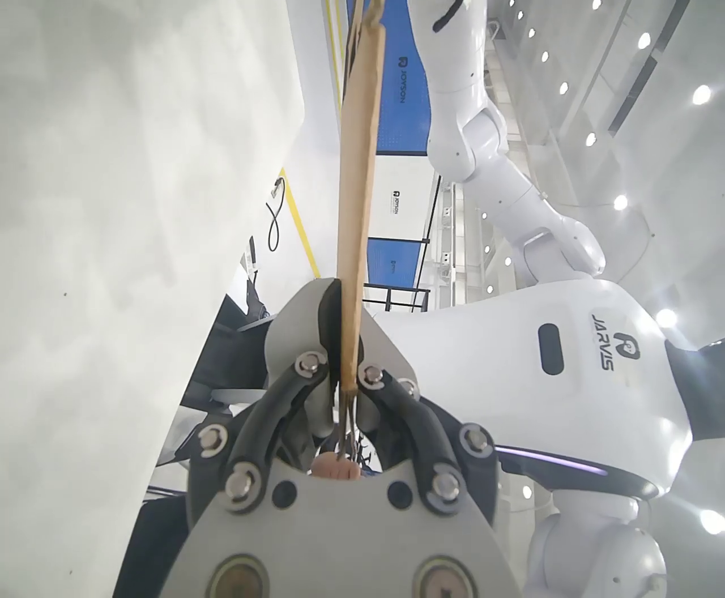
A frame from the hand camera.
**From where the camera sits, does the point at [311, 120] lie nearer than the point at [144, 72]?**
no

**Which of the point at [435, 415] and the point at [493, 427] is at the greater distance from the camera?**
The point at [493, 427] is the more distant one.

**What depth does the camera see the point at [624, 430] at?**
27.1 cm or so.

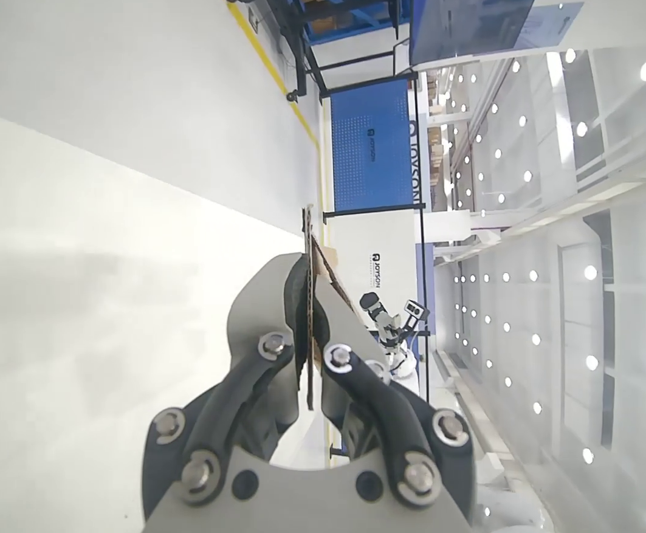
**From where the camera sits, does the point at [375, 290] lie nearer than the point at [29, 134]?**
no

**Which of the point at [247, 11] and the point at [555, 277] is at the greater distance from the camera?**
The point at [555, 277] is the more distant one.

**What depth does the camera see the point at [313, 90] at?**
340.5 cm or so.

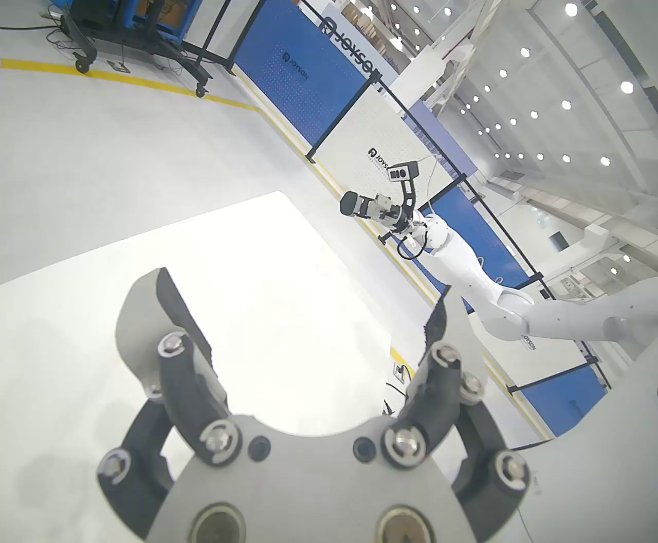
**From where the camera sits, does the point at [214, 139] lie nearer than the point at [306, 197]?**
yes

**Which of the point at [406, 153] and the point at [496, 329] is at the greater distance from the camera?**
The point at [406, 153] is the more distant one.

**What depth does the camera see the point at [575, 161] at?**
434.3 cm or so.

